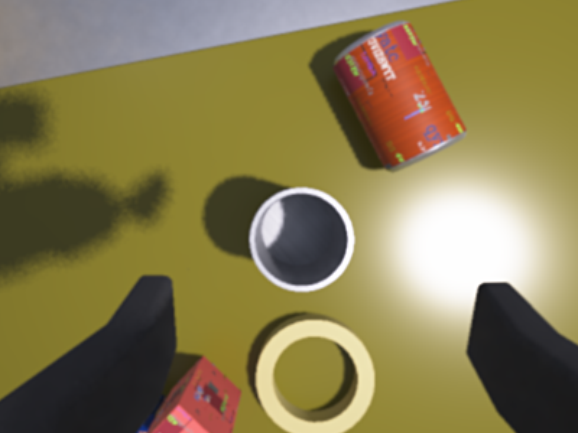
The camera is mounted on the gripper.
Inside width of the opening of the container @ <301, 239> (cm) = 7
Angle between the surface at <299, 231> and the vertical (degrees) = 90
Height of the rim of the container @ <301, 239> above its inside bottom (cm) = 11
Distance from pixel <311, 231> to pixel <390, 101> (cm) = 14
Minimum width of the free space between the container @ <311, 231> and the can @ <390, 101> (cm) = 6
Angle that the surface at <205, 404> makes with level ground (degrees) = 90
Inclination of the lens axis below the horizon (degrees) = 88
